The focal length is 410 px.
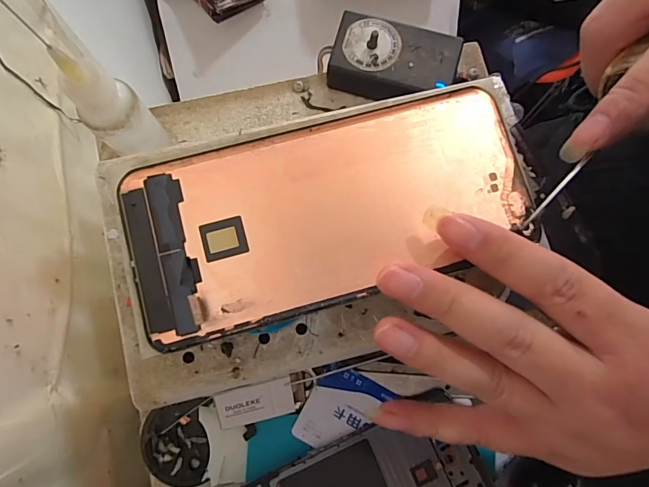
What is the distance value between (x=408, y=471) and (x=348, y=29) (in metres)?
0.296

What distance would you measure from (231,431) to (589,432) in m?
0.198

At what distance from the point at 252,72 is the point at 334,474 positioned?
75.1cm

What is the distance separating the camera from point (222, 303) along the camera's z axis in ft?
0.523

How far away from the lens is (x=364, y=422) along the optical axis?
262mm

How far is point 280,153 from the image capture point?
0.558 feet

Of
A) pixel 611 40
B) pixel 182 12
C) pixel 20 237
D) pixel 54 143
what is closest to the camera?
pixel 611 40

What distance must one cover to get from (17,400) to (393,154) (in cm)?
27.0

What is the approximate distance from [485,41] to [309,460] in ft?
3.279

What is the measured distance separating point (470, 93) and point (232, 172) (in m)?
0.107

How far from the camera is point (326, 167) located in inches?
6.72

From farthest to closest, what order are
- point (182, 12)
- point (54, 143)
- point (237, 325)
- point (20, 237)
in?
1. point (182, 12)
2. point (54, 143)
3. point (20, 237)
4. point (237, 325)

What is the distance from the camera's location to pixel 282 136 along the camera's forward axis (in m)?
0.170

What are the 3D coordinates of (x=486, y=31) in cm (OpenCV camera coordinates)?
(37.8, -49.5, 95.4)

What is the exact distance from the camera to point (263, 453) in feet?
0.839

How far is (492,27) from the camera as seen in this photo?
0.961 m

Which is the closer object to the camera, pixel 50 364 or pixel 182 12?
pixel 50 364

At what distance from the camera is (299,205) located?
0.551 ft

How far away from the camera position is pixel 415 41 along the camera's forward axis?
0.291 metres

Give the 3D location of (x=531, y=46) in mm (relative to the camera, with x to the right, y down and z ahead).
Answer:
(489, -464, 966)

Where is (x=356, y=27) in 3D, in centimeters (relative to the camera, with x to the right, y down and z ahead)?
(2.3, -15.5, 29.4)

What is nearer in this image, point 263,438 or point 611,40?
point 611,40
